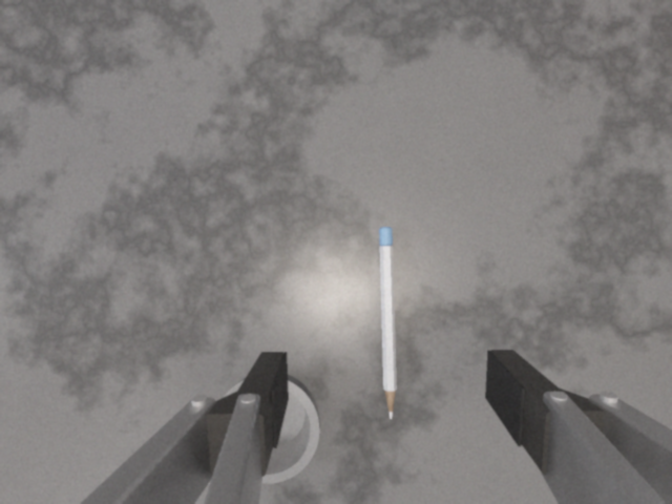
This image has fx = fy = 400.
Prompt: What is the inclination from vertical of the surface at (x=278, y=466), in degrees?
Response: 5

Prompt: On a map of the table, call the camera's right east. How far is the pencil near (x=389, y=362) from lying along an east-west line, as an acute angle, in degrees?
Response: 89

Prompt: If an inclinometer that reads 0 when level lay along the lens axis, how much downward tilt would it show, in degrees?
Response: 88

